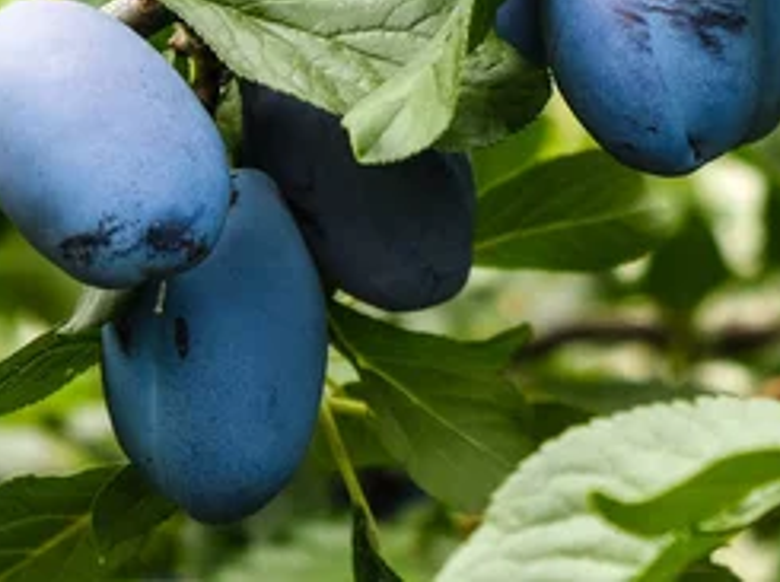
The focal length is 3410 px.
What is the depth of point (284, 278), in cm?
47.5
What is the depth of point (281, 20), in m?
0.463
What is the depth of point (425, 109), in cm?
43.4
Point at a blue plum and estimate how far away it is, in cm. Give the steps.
Position in the image: (224, 364)
Edge pixels: (189, 513), (269, 179)
Size in pixels = √((269 − 189)² + (513 − 179)²) = 343 px
Actual size ≈ 4.8 cm
Depth = focal length × actual size ÷ size in pixels = 3410 × 4.8 ÷ 343 = 47.7 cm
